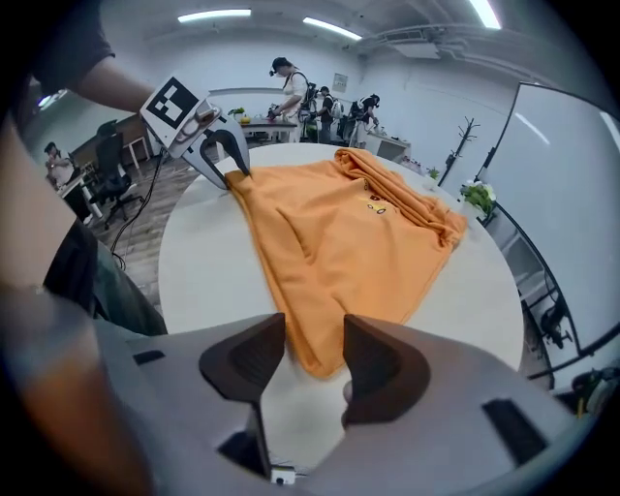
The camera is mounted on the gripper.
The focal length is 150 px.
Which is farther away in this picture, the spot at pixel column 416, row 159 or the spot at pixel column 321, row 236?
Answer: It would be the spot at pixel column 416, row 159.
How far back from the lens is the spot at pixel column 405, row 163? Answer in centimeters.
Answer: 249.5 centimetres.
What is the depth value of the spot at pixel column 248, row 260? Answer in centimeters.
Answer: Roughly 15.0 centimetres.
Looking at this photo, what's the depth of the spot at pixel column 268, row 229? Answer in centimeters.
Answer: Looks like 17.2 centimetres.
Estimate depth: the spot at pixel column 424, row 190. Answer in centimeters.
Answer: The depth is 46.2 centimetres.
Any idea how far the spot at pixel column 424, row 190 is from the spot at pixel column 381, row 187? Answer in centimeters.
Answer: About 33.2 centimetres.
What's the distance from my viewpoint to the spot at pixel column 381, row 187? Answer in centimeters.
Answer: I'd estimate 29.2 centimetres.
